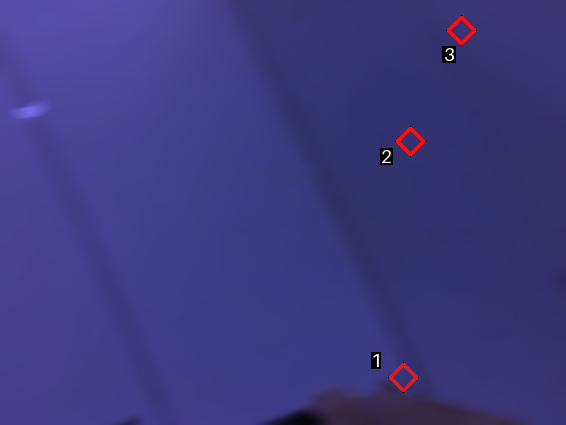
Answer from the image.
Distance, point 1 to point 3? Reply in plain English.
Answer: I get 568 mm.
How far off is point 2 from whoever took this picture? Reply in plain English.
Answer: Estimated at 838 mm.
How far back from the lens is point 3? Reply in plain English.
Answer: It's 778 mm away.
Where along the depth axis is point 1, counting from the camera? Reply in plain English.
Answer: It's roughly 927 mm from the lens.
